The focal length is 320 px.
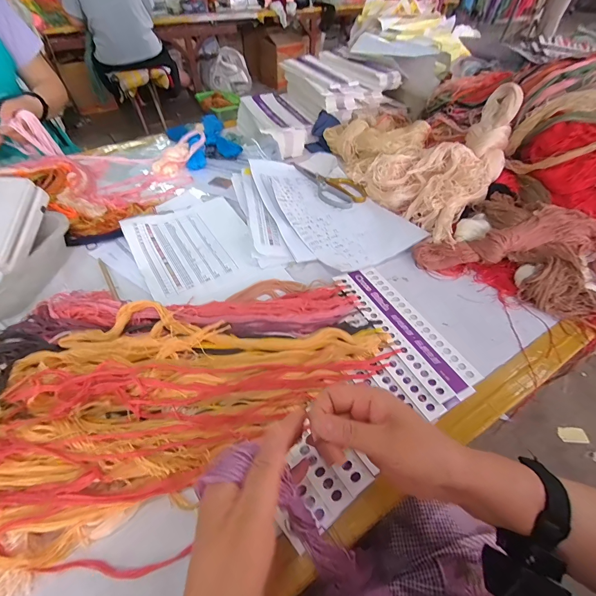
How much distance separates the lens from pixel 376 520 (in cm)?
31.1

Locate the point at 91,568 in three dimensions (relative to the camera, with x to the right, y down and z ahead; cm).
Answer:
(-18.6, 24.5, 28.5)

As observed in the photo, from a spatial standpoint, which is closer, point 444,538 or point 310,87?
point 444,538

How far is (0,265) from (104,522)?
398mm

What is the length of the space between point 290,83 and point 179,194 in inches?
20.39

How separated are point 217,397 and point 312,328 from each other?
0.156 metres

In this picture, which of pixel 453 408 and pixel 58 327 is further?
pixel 58 327

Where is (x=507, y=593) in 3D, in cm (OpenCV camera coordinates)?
(15.7, 22.1, 23.6)

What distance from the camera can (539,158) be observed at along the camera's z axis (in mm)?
582

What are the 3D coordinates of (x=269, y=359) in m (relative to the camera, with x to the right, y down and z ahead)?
(-0.036, 0.078, 0.399)

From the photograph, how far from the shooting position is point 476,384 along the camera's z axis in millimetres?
405

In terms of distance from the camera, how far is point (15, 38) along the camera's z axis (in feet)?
2.782

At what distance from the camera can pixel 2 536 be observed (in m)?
0.272

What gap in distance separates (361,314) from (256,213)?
11.71 inches

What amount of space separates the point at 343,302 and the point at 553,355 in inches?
11.66

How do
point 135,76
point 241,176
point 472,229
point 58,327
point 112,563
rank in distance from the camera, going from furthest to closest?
point 135,76, point 241,176, point 472,229, point 58,327, point 112,563

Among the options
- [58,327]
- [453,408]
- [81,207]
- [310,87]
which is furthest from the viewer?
[310,87]

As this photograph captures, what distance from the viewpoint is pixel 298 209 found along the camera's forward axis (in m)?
0.642

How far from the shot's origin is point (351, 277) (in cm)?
51.9

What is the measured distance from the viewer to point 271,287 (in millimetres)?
505

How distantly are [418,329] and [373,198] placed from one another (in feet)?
1.116

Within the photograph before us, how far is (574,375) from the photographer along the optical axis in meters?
1.131
